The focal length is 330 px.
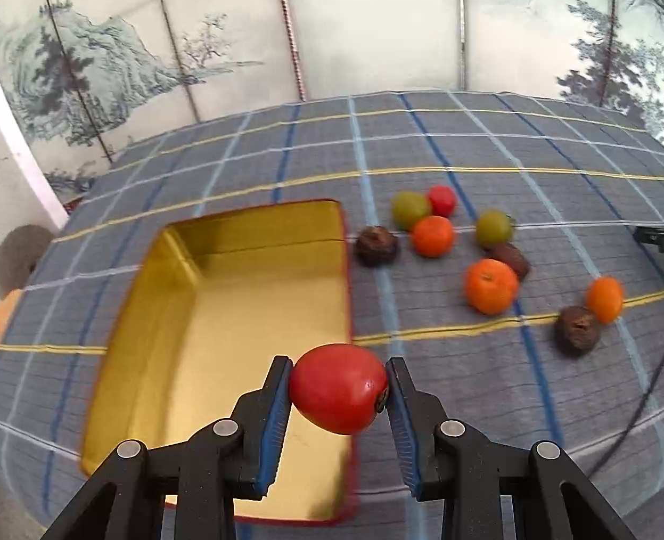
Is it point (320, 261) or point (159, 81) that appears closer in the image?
point (320, 261)

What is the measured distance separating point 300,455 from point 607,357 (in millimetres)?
241

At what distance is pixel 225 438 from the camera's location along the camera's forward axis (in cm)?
7.2

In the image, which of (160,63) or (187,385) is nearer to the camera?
(187,385)

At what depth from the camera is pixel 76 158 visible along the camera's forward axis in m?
1.15

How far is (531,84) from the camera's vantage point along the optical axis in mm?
758

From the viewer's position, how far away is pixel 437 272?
264 mm

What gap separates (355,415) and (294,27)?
0.97m

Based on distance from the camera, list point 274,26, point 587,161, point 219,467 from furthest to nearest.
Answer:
point 274,26 → point 587,161 → point 219,467

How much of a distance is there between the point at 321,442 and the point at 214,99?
116.9 cm

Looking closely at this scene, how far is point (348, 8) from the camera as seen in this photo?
68.9 cm

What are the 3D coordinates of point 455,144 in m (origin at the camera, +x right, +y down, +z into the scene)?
(0.173, -0.178, 0.414)

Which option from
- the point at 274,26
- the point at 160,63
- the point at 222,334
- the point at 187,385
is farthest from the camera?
the point at 160,63

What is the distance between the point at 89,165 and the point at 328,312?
1578 millimetres

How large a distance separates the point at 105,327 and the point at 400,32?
3.164 feet

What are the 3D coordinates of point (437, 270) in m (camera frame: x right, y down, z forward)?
(0.088, 0.000, 0.265)

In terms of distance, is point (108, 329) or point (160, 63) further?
point (160, 63)

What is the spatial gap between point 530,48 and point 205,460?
112.1cm

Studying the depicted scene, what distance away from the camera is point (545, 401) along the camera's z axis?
0.17m

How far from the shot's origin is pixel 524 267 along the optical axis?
23.1 centimetres

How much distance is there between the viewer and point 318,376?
0.10 metres

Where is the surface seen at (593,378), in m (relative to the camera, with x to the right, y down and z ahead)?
(0.192, 0.079, 0.174)

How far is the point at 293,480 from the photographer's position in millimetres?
169
